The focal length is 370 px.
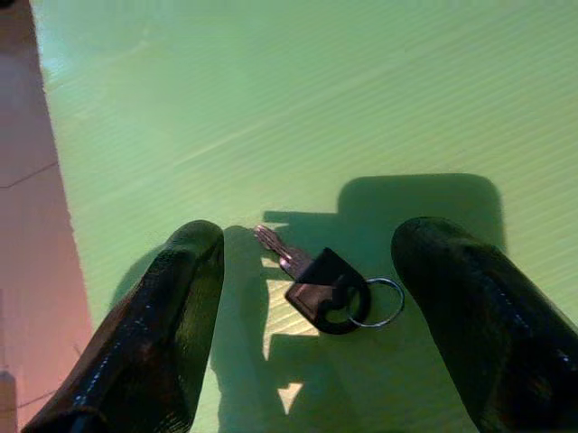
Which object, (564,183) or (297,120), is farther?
(297,120)

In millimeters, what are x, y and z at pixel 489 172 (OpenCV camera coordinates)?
(63, -14, 114)

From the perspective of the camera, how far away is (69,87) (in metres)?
0.161

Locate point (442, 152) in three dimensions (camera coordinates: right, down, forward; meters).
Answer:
(0.050, -0.021, 0.119)

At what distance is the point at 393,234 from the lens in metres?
0.114

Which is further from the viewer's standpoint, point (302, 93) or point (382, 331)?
point (302, 93)

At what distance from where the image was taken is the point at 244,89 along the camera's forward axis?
14.2 centimetres

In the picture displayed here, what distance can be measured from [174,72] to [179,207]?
0.061 m

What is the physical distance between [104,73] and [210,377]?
0.135 m

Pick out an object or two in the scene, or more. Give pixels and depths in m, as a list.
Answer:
- key (312, 279): 0.109 m

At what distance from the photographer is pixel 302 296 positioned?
0.107m

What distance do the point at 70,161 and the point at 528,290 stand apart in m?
0.160

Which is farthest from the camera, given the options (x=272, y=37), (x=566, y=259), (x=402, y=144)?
(x=272, y=37)

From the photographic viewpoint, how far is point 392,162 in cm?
12.1

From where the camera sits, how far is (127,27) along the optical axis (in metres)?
0.165

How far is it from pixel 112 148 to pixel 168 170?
2.9cm

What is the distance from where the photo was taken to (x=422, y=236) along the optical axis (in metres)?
0.093

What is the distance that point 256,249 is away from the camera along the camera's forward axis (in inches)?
4.71
